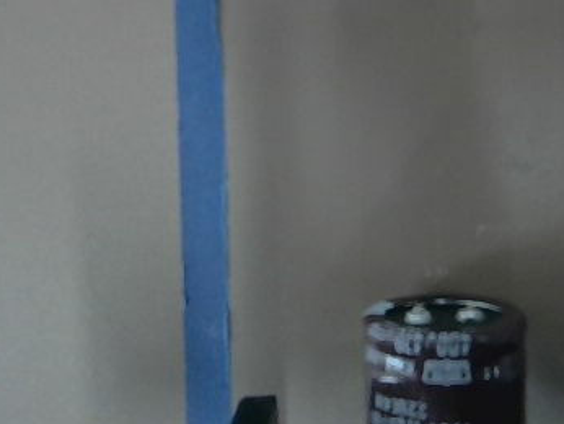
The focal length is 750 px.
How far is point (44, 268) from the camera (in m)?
0.159
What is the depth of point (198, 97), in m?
0.155
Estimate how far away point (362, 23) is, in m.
0.152
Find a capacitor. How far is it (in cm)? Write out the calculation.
Location: (442, 353)
Opposite edges: (369, 421), (524, 421)
Apparent span = 524 − 369 = 155 px
True span ≈ 2.7 cm
Distance from the camera = focal length × true span / apparent span = 750 × 2.7 / 155 = 13.1 cm
